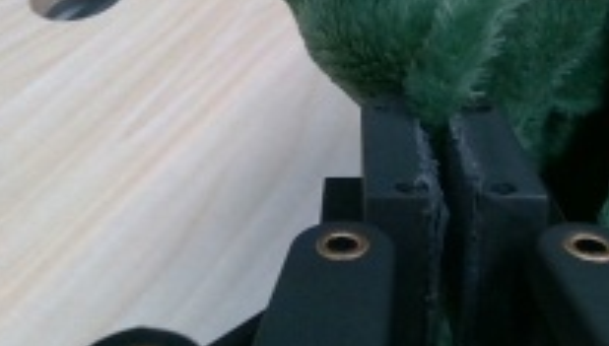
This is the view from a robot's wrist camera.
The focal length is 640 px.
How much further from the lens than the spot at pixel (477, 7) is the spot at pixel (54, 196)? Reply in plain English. Around 17.5 cm deeper.
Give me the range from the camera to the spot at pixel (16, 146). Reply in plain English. It's 28.5 cm away.
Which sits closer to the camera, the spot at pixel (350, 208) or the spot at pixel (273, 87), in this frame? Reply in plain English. The spot at pixel (350, 208) is closest.
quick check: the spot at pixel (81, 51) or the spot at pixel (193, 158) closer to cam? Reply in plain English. The spot at pixel (193, 158), I think.
